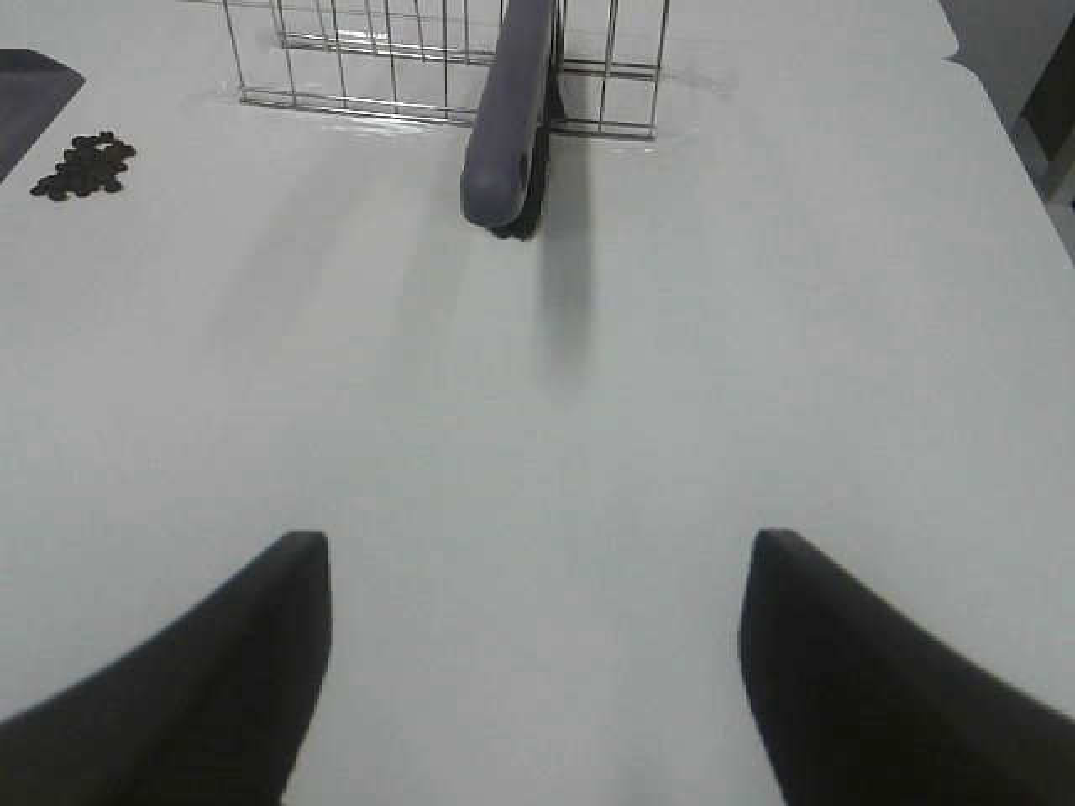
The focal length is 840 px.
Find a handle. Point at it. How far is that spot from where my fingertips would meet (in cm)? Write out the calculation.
Where the fingertips would meet: pixel (539, 592), depth ≈ 12.0 cm
Handle: pixel (494, 183), depth ≈ 34.6 cm
Ahead = object depth − fingertip depth = 34.6 − 12.0 = 22.6 cm
Right of the fingertips ≈ -1.8 cm
Down from the fingertips ≈ -11.0 cm
Straight-line distance = √(ahead² + right² + down²) = √(22.6² + (-1.8)² + (-11.0)²) = 25.2 cm
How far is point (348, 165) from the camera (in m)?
0.552
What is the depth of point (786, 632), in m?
0.104
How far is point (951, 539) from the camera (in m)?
0.391
